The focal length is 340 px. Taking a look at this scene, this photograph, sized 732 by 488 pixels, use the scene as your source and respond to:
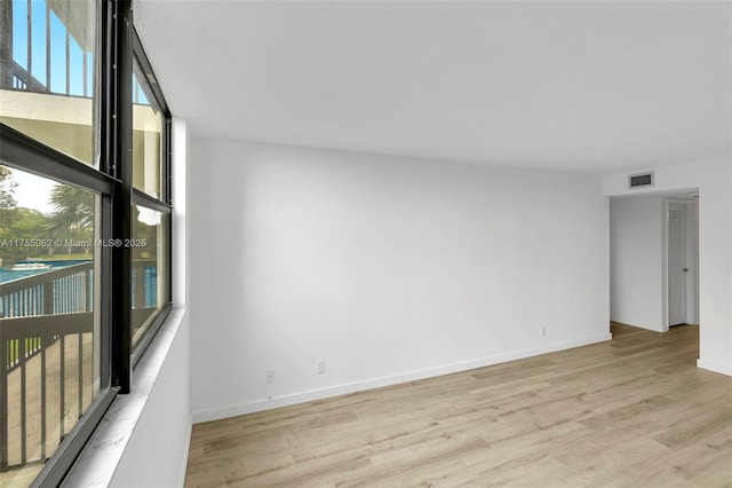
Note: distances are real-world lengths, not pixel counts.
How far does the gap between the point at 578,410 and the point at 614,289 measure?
402 cm

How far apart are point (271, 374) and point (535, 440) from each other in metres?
2.25

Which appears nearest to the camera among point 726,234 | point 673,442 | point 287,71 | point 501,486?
point 287,71

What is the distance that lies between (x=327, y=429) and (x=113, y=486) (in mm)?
2200

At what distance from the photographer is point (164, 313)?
2.07m

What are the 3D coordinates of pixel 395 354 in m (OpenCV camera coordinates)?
(0.31, 1.18, 3.58)

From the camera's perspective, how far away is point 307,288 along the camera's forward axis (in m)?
3.21

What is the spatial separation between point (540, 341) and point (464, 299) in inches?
55.5

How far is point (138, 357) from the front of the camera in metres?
1.41

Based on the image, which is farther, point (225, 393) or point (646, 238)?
point (646, 238)

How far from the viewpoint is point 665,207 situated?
5375 millimetres

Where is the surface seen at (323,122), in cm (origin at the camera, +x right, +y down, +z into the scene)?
(-32, -91, 249)

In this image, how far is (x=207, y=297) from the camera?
2893mm

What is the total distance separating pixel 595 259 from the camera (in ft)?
15.9

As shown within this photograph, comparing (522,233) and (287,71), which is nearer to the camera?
(287,71)

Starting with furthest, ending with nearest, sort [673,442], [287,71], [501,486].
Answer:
[673,442]
[501,486]
[287,71]

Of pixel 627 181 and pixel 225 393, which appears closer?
pixel 225 393

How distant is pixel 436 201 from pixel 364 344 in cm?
175

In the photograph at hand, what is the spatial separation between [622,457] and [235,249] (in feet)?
11.0

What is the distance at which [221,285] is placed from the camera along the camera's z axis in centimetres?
293

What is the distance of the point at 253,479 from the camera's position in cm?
219

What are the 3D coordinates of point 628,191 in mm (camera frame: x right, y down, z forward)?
(3567, -707, 4555)

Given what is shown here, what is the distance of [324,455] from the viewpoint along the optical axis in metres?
2.42
